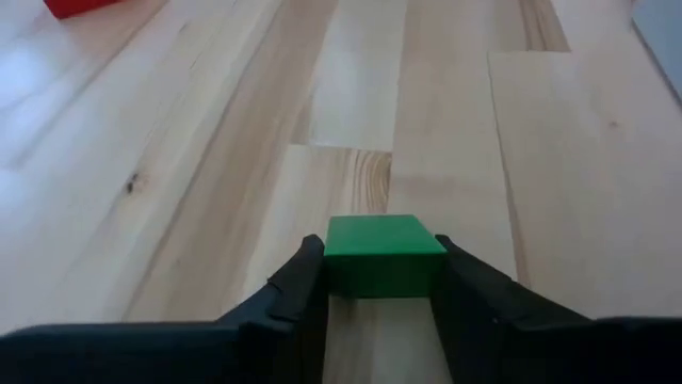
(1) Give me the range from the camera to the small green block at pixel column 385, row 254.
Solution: About 0.086 m.
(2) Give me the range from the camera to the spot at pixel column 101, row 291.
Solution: About 0.112 m.
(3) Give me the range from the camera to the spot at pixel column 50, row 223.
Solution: About 0.129 m.
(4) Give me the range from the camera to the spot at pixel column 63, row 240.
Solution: About 0.124 m.
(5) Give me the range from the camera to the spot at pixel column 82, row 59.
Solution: About 0.192 m.
